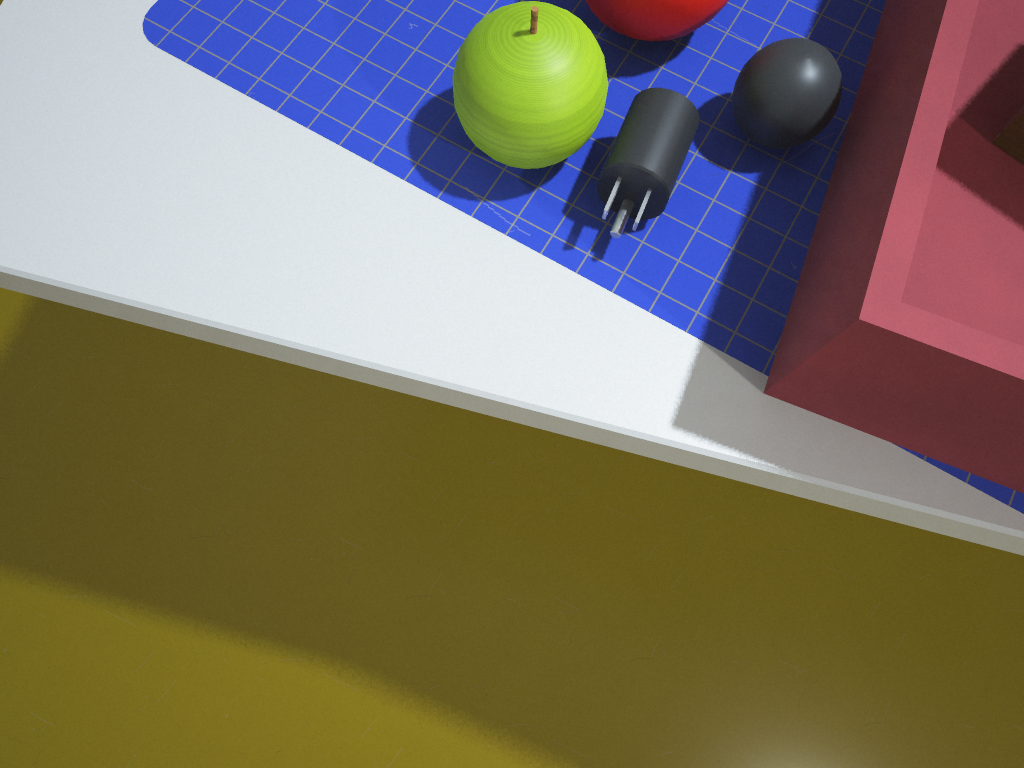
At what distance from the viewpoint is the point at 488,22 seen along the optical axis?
10.09 inches

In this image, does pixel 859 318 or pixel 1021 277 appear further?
pixel 1021 277

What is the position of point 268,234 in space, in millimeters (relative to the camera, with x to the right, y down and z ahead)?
(-102, -63, 287)

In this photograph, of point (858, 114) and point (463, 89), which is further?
point (858, 114)

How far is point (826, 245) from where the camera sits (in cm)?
26.4

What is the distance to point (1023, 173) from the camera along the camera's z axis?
300 mm

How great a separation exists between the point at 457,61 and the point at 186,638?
0.805m

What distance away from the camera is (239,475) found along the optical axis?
89.1cm

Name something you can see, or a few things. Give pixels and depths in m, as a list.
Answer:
- charger (647, 156): 0.261 m

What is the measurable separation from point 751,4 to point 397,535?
710 millimetres

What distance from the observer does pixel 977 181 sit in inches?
11.73

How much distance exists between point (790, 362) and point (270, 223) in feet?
0.708

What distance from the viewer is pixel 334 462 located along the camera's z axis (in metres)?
0.899

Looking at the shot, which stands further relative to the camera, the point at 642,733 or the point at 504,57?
the point at 642,733

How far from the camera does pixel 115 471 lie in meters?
0.890

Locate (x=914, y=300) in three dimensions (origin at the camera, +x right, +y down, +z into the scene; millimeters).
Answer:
(165, -34, 280)

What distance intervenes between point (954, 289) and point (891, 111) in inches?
3.22

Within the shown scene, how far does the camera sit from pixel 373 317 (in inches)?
10.90
